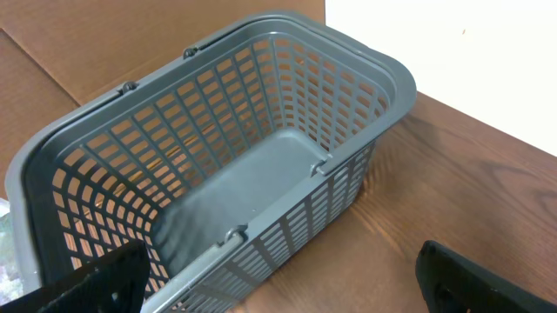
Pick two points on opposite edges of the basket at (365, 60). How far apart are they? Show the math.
Actual span ≈ 42.3 cm
Edge pixels: (24, 281), (406, 68)
Apparent span = √((406 − 24)² + (281 − 68)²) = 437 px
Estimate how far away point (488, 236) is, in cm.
46.5
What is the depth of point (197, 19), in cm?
55.9
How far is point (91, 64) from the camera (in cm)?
48.9
